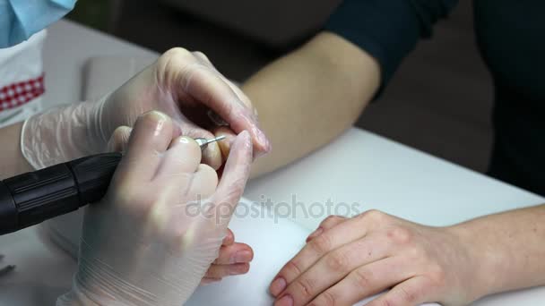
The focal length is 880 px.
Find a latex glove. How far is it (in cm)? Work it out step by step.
Location: (138, 97)
Opposite edges: (21, 136), (242, 93)
Span in pixels = √((242 − 21)² + (136 − 93)²) = 225 px
Real span ≈ 17.5 cm
Distance = focal length × real span / span in pixels = 880 × 17.5 / 225 = 68.4 cm
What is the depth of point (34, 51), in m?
0.809
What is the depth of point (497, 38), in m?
0.922
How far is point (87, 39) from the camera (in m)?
1.006
